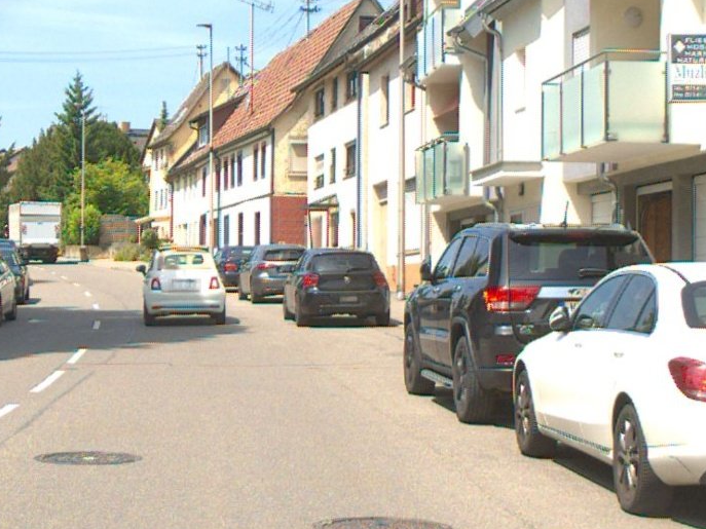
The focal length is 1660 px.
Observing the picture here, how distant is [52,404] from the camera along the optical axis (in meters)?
17.0

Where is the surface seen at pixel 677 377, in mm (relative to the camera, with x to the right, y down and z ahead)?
(1841, 614, 9675)

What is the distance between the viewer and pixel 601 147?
24.7 meters

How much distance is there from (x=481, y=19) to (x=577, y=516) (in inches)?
959

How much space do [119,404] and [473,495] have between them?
6752 mm

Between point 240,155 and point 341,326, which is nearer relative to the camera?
point 341,326

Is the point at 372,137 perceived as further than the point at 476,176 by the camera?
Yes

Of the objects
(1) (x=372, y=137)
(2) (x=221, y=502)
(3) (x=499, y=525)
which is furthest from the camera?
(1) (x=372, y=137)

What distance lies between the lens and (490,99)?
36316 mm

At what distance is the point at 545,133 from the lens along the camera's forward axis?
91.4 feet

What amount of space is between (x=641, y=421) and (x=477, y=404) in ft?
17.1

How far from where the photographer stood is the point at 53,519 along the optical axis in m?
9.59

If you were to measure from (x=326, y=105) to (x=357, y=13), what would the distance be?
655cm

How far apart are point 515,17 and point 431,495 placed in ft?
75.2

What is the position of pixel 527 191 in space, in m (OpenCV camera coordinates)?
(3.32, -1.32, 32.15)

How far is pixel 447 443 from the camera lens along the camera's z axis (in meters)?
14.0

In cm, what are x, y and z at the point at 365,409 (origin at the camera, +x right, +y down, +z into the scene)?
(12, 140, 1684)

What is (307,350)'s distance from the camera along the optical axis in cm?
2577

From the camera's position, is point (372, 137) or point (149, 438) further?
point (372, 137)

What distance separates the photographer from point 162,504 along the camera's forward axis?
10.2 m

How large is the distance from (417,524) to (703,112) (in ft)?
52.5

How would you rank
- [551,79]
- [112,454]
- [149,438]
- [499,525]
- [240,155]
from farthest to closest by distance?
[240,155] → [551,79] → [149,438] → [112,454] → [499,525]

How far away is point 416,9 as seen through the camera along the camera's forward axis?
47.3 m
